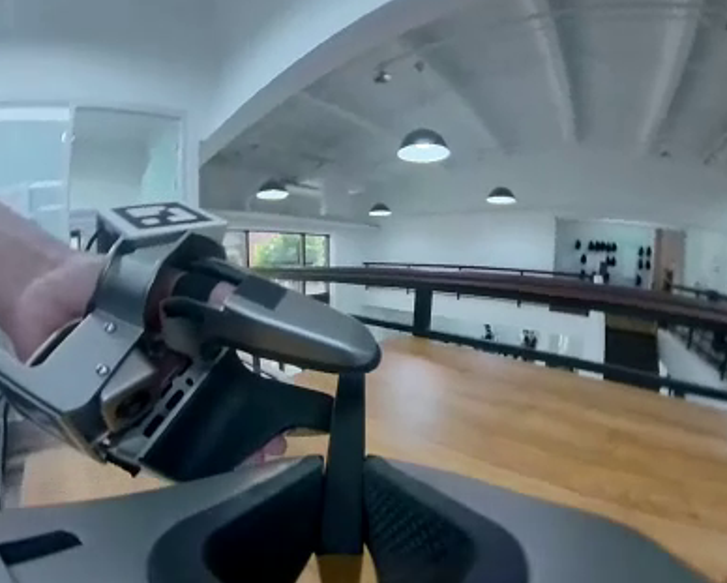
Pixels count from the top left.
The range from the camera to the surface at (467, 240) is 5.9 m.
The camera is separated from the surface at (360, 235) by 6.9 m.
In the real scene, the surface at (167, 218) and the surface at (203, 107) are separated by 2.8 m, point to point.
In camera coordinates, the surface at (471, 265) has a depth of 5.9 m.
